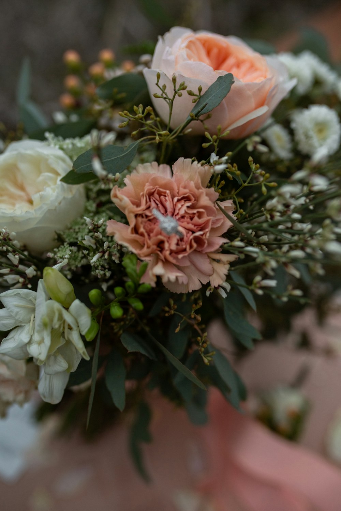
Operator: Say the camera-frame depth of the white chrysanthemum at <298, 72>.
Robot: 338 millimeters
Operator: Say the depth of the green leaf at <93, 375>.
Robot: 223 millimeters
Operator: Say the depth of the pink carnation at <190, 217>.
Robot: 222 millimeters
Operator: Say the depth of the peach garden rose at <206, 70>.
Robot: 233 millimeters
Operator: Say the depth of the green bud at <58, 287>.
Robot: 218 millimeters
